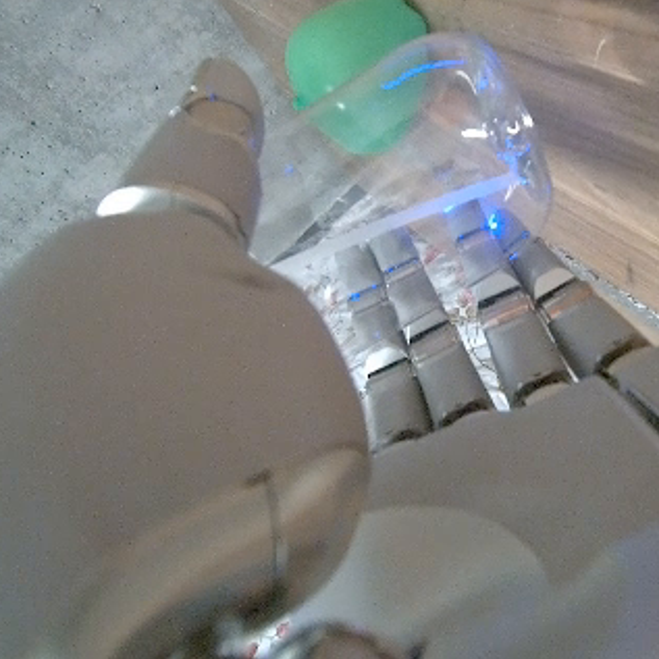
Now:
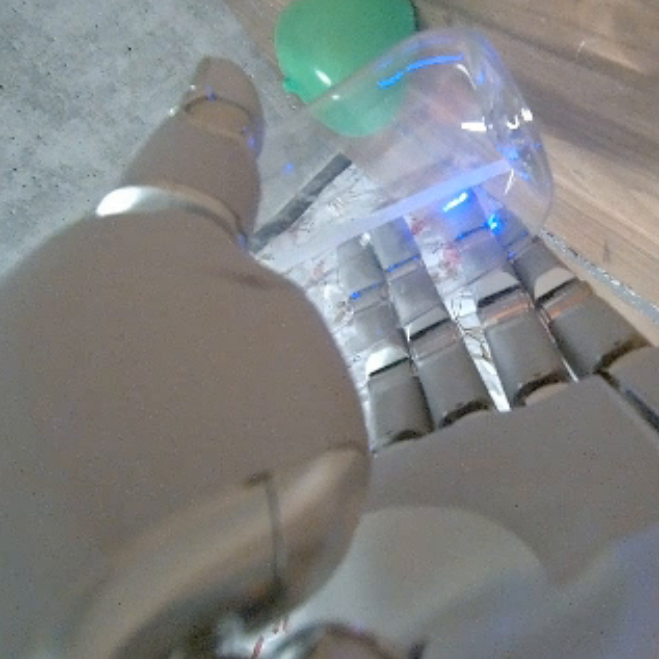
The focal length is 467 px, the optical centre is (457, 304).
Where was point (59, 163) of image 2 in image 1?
[85, 196]
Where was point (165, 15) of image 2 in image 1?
[191, 55]
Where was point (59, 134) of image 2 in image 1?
[86, 168]
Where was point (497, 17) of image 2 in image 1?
[512, 24]
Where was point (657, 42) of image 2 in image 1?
out of view
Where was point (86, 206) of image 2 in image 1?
hidden
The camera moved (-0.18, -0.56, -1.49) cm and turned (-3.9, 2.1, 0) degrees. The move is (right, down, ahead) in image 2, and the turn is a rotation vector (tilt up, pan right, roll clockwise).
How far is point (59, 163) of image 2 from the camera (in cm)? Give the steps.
In image 1: (85, 196)
Lens distortion: small, but non-square pixels can throw off triangulation
Depth by eye ≈ 71.4 cm
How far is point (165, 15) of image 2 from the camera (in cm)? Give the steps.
In image 1: (191, 55)
Lens distortion: small, but non-square pixels can throw off triangulation
Depth by eye ≈ 70.2 cm
